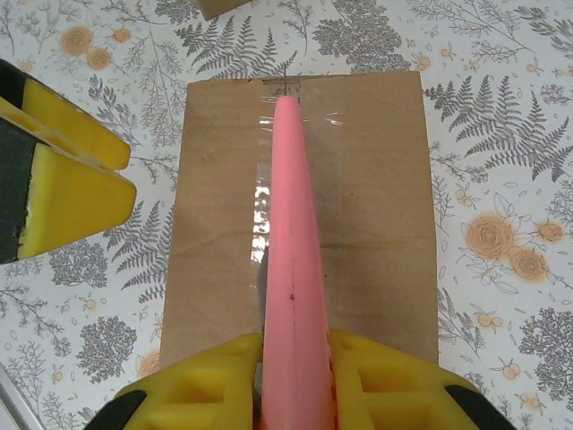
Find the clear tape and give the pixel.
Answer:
[262, 206]

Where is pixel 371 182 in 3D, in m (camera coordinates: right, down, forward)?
(0.043, -0.017, 0.182)

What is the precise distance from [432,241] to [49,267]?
37.2 cm

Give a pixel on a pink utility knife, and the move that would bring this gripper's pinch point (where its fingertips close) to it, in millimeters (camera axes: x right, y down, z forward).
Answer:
(291, 234), offset (-1, -31, -13)

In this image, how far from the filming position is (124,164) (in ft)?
0.706

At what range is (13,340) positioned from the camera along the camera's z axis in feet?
1.135

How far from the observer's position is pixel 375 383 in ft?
0.232

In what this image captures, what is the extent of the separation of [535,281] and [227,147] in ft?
1.017

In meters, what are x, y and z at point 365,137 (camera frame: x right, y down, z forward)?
(0.041, -0.041, 0.187)

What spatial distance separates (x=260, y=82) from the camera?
19.9 cm

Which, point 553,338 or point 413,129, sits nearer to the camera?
point 413,129

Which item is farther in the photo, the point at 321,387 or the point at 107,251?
the point at 107,251

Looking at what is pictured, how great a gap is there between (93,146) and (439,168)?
30.4cm

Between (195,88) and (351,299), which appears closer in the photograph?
(351,299)

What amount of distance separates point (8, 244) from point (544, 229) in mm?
400

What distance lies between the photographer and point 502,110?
35.8 cm

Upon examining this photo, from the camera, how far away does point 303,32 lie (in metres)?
0.393

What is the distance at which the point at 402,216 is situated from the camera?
0.177 m

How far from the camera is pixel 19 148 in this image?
9.5 cm
